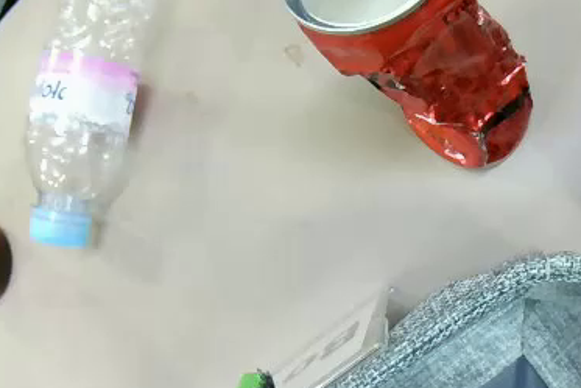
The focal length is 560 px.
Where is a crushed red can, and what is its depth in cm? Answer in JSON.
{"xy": [415, 25], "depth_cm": 13.9}
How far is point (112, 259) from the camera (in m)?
0.294
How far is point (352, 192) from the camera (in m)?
0.258
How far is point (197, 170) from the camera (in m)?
0.283
